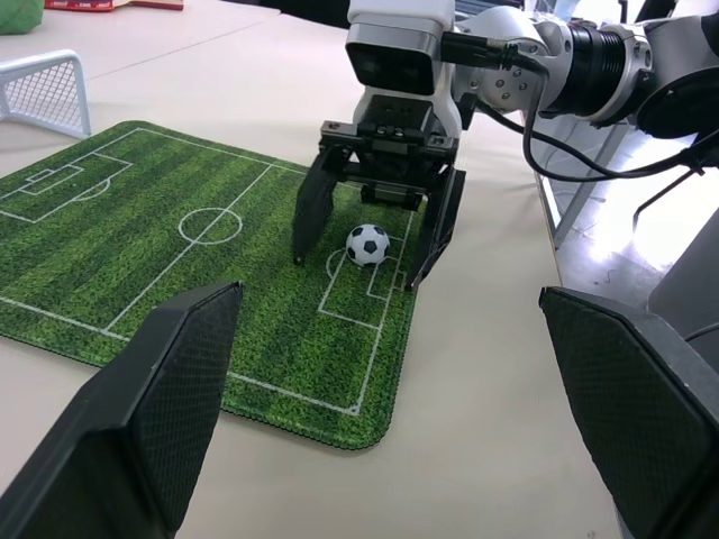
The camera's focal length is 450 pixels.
> Depth-wise, the spot at pixel x=384, y=26 or the spot at pixel x=262, y=193: which comes first? Use a full sentence.
Of the spot at pixel x=384, y=26 and the spot at pixel x=262, y=193, the lower depth value goes to the spot at pixel x=384, y=26.
> Compared with the spot at pixel x=561, y=27, is the spot at pixel x=434, y=249 closer to the camera?
yes
> For this image, determine the depth of the spot at pixel x=493, y=276. A rough figure will do. Use a full sentence.
The estimated depth of the spot at pixel x=493, y=276 from the camera is 25 centimeters.
> Given 9 centimeters, is the spot at pixel x=404, y=20 nearer the camera than that?
no
> How far back from the lens is the spot at pixel x=451, y=172? A rough figure will do. Use a full sentence.
The depth of the spot at pixel x=451, y=172 is 24 centimeters.
> Could you work out the distance between the spot at pixel x=384, y=26 and the spot at pixel x=434, y=249? A rough figure will do. Use a full sentence.
Between the spot at pixel x=384, y=26 and the spot at pixel x=434, y=249, the distance is 10 centimeters.
